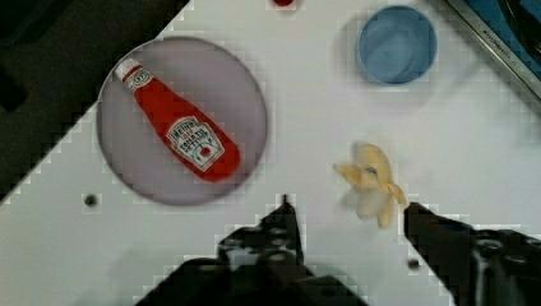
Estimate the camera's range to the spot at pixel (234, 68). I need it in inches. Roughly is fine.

23 in

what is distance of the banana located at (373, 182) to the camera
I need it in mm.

579 mm

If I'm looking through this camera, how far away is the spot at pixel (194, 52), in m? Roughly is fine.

0.58 m

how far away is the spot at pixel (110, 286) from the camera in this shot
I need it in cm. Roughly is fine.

57 cm

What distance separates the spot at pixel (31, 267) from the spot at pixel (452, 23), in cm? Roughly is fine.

71 cm

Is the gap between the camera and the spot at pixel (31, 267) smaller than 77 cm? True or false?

true

